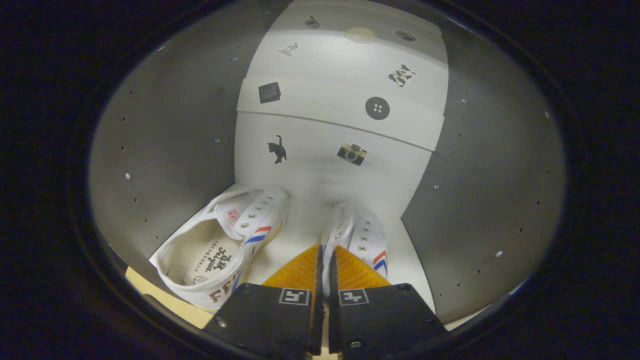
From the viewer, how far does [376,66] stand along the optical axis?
0.19 metres

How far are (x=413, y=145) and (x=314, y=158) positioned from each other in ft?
0.56

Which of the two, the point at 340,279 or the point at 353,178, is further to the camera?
the point at 353,178

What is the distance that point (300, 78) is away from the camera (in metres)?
0.21

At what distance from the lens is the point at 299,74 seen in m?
0.21

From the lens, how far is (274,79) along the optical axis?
0.22m

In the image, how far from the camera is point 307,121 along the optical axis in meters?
0.24

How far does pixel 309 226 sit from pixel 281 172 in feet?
0.40

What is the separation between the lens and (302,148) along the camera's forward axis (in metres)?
0.26

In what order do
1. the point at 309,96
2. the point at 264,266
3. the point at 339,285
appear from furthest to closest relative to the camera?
the point at 309,96 → the point at 264,266 → the point at 339,285

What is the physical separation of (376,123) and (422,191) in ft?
0.50

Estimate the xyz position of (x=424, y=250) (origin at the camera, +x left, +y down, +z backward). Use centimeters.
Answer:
(-14.6, 11.5, -17.9)

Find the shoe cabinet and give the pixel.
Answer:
(165, 125)

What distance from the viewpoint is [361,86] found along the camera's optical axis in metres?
0.21

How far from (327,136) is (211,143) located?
7.56 inches

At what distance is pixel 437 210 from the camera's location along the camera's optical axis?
184 millimetres

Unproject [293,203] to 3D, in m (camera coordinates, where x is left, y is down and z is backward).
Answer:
(0.057, 0.044, -0.287)

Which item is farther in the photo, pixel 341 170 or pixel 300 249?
pixel 341 170
